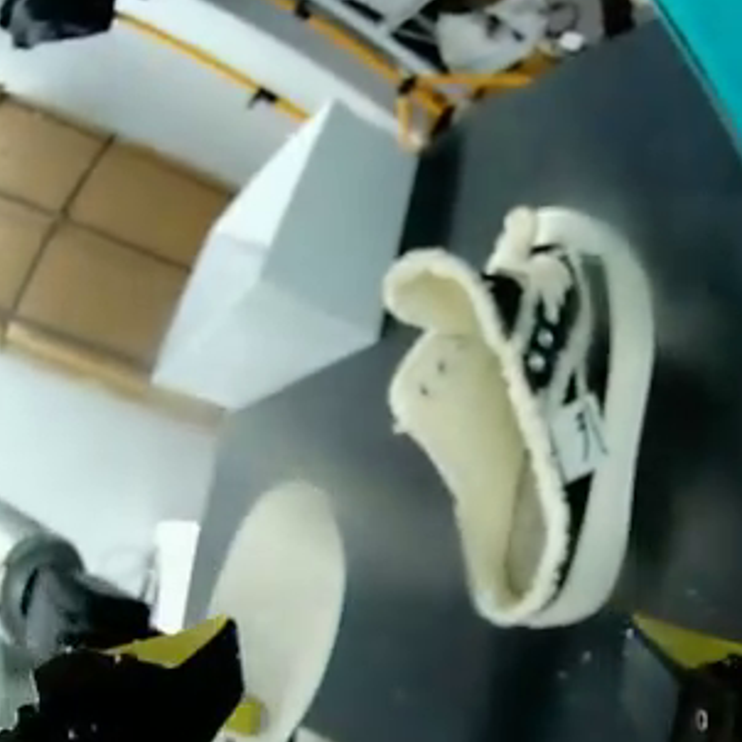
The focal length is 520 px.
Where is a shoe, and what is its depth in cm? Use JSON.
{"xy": [522, 384], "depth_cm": 21.7}
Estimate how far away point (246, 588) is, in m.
0.272
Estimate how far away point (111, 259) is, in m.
1.259
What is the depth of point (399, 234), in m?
0.559
